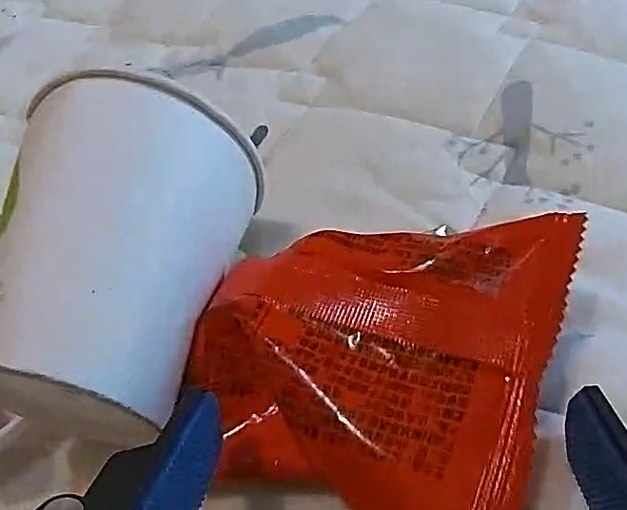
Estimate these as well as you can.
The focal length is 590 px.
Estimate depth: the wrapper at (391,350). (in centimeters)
roughly 12.1 cm

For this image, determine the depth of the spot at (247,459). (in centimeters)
roughly 12.8 cm

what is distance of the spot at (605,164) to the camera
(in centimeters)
roughly 17.6 cm

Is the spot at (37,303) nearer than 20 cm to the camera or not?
yep

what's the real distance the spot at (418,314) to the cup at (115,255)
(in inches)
roughly 2.7 in

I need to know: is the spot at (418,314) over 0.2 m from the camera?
nope

